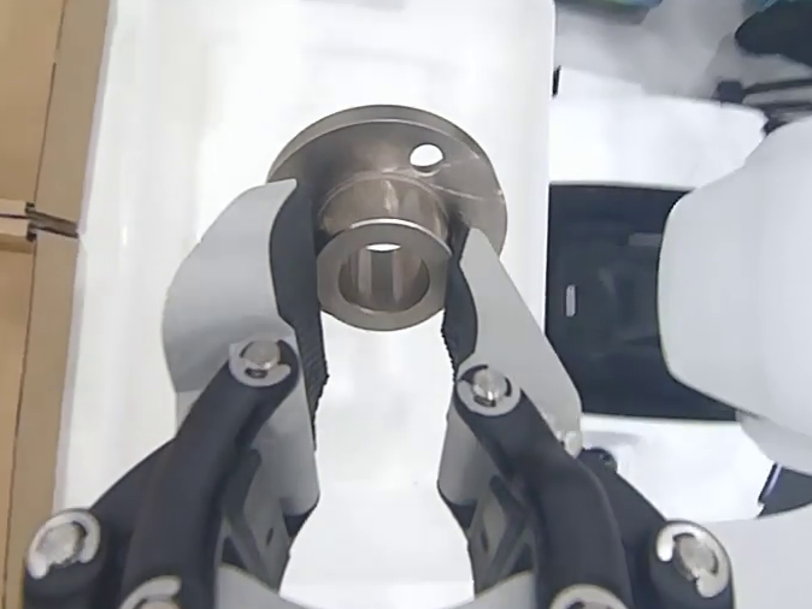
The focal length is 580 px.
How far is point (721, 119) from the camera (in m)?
0.794
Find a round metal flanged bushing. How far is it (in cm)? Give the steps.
Location: (389, 178)
Edge pixels: (316, 243), (493, 170)
Span in pixels = sqrt((493 - 316)^2 + (243 - 170)^2) = 191 px
Real span ≈ 4.2 cm
Distance = focal length * real span / span in pixels = 580 * 4.2 / 191 = 12.8 cm
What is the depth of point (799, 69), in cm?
113.9
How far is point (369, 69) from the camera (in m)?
0.375
